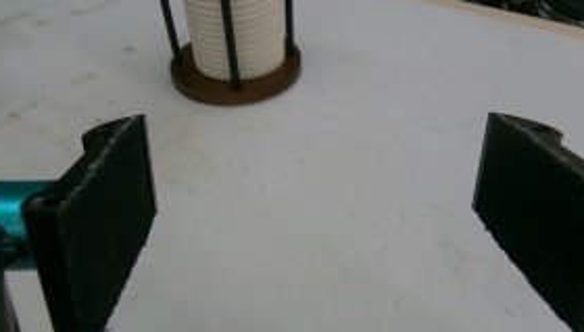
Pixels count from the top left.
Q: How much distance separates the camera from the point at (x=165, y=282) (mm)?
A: Approximately 221 millimeters
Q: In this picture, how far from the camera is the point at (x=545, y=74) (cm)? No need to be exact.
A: Approximately 36 centimeters
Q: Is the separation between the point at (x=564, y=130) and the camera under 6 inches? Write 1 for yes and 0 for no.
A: 0
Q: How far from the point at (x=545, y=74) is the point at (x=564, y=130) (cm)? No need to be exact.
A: Approximately 7 centimeters
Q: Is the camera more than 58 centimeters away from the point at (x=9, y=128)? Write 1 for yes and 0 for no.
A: 0
